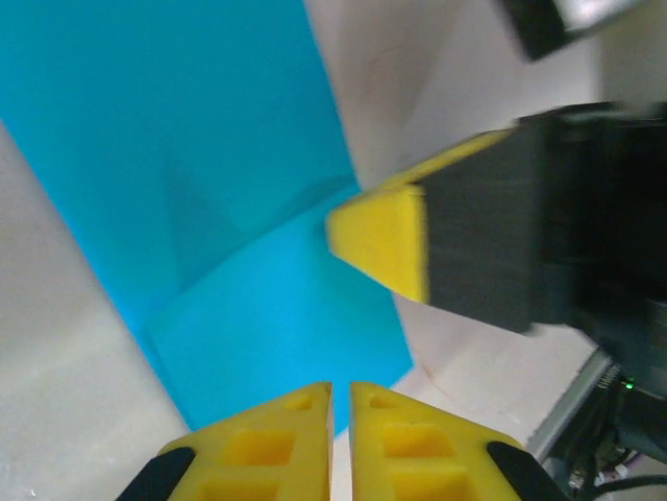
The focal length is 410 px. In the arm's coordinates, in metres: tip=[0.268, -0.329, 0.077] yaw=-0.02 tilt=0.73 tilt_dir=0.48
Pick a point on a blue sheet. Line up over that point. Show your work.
Blue sheet: at (174, 124)
Going straight down, the gripper lands at: (232, 335)
Offset right in the image: about -0.015 m
Offset up in the image: about 0.070 m
Image right, in the arm's axes = (cos(yaw), sin(yaw)) = (cos(-0.02), sin(-0.02)) = (1.000, -0.020)
Image up, in the arm's axes = (-sin(yaw), cos(yaw)) = (0.020, 1.000)
Move = offset right * image right + offset up * image up = -0.015 * (1.000, -0.020) + 0.070 * (0.020, 1.000) = (-0.014, 0.070) m
New position = tip + move = (0.268, -0.329) + (-0.014, 0.070) = (0.254, -0.259) m
Length of the move = sqrt((-0.014)^2 + 0.070^2) = 0.071 m
Lined up before moving (within 0.02 m)? 0.071 >= 0.02, so no
